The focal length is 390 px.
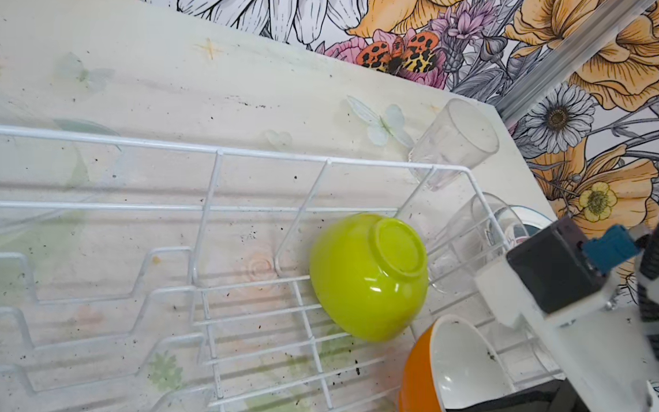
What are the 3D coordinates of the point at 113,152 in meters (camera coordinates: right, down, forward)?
(-0.187, -0.042, 0.330)

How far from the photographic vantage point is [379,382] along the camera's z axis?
342mm

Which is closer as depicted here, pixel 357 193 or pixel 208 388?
pixel 208 388

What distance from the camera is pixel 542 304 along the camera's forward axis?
174 millimetres

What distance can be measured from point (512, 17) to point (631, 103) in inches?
9.47

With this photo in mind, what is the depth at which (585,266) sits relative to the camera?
165mm

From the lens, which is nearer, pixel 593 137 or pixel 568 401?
pixel 568 401

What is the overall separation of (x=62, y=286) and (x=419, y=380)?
0.251 metres

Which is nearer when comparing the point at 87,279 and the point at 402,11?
the point at 87,279

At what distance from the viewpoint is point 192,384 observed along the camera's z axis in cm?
26.6

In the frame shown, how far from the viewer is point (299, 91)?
0.508m

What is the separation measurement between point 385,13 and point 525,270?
49.6 centimetres

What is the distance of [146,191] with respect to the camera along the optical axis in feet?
1.073

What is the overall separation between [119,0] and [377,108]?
1.129 ft

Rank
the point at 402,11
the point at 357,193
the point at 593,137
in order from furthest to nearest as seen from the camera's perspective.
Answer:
1. the point at 593,137
2. the point at 402,11
3. the point at 357,193

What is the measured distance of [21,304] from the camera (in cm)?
24.1

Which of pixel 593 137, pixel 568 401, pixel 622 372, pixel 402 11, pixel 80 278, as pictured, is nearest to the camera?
pixel 622 372

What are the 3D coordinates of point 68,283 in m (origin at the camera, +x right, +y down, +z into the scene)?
(-0.181, 0.051, 0.261)

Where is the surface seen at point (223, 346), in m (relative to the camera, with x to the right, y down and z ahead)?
(-0.082, 0.101, 0.290)

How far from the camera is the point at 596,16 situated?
696 millimetres

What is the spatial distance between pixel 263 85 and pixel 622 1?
621 millimetres

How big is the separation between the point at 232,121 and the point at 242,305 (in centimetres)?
19.5

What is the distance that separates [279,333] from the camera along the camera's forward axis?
1.045 ft
